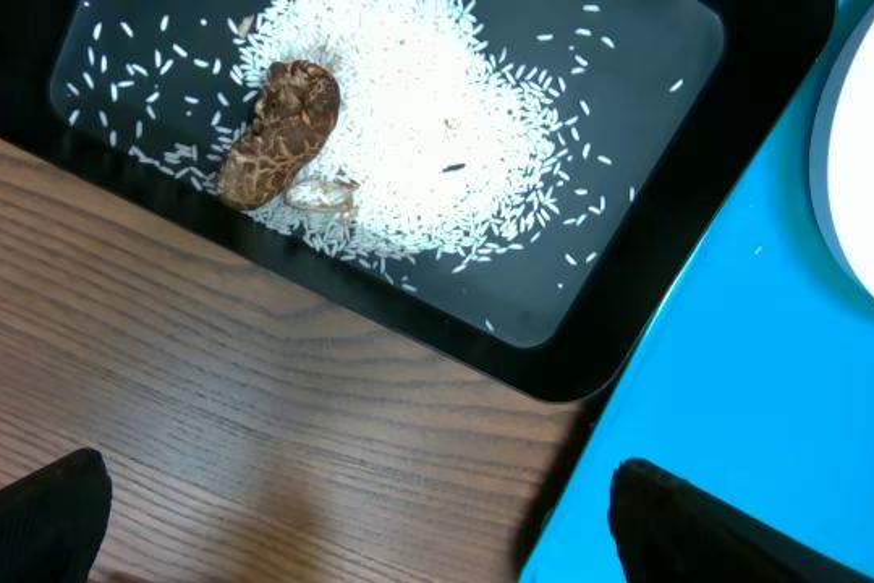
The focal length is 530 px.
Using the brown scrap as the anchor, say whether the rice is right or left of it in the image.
Right

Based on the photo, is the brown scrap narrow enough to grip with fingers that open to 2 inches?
Yes

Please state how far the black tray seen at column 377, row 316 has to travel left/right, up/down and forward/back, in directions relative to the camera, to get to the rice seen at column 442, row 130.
Right by 1.1 inches, up by 3.1 inches, forward by 0.1 inches

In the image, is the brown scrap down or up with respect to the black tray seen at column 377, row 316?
Up

